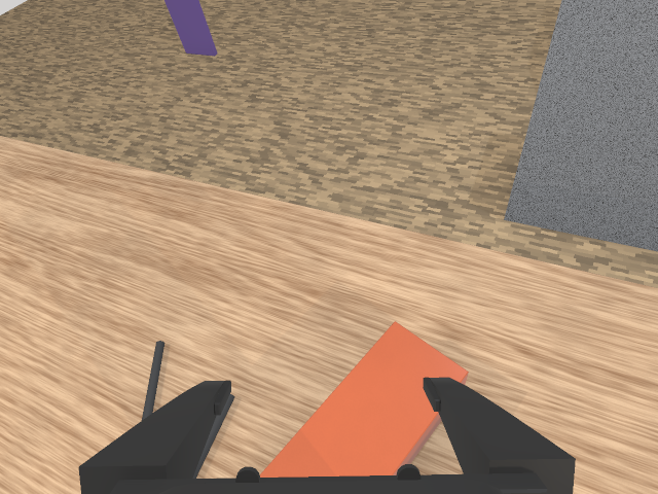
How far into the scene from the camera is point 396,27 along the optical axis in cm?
254.6

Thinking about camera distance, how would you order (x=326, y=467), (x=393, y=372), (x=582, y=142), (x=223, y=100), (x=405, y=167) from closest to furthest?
1. (x=326, y=467)
2. (x=393, y=372)
3. (x=582, y=142)
4. (x=405, y=167)
5. (x=223, y=100)

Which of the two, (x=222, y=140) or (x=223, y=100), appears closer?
(x=222, y=140)

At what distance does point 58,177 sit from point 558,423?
20.57 inches

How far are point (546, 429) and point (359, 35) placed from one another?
2686mm

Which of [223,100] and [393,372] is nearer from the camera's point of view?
[393,372]

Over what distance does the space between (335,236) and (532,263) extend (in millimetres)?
154

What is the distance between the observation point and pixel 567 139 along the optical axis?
3.891 ft

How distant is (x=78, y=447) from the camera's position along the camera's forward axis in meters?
0.28

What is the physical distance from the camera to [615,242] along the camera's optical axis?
138.4cm

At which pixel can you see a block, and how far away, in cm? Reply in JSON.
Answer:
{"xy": [371, 414], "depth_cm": 23.3}

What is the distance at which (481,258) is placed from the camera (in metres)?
0.32

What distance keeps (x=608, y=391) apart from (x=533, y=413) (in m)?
0.05

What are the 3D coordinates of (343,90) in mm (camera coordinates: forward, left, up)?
(2196, -78, 816)

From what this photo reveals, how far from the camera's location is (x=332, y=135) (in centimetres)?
196.9

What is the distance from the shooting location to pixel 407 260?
0.33m

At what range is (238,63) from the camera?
2.55 m

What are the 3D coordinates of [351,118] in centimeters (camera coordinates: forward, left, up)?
(202.9, -10.6, 61.5)
